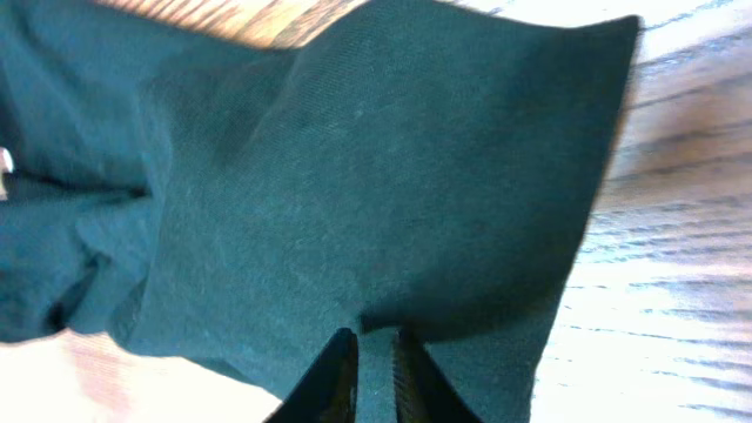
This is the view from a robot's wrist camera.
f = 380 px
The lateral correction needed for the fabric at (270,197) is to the left.
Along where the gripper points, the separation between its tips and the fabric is 7 centimeters.
